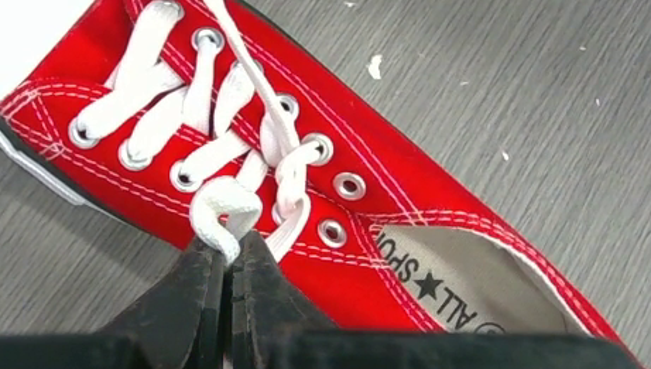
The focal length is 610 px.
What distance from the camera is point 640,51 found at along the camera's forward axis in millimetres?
280

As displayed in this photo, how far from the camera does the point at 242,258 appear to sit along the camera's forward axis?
12.6 centimetres

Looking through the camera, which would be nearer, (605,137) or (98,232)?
(98,232)

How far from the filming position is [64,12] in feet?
0.567

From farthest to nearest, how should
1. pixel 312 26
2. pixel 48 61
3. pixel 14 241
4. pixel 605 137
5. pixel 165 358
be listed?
pixel 605 137 > pixel 312 26 > pixel 14 241 > pixel 48 61 > pixel 165 358

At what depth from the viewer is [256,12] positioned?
0.663 ft

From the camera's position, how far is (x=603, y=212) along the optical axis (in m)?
0.263

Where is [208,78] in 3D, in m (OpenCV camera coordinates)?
(-0.035, -0.031, 0.177)

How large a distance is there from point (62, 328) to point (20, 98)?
0.270 ft

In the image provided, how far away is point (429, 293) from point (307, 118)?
6.6 cm

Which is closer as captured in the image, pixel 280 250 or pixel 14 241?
pixel 280 250

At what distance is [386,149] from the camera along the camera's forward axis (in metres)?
0.183

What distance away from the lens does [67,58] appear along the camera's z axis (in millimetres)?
172

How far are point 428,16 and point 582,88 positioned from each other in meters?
0.072

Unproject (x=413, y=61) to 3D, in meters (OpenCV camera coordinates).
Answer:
(0.034, -0.049, 0.251)

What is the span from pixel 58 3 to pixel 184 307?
0.123m

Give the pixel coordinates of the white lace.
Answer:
(230, 209)

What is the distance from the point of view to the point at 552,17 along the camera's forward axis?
27.1 centimetres
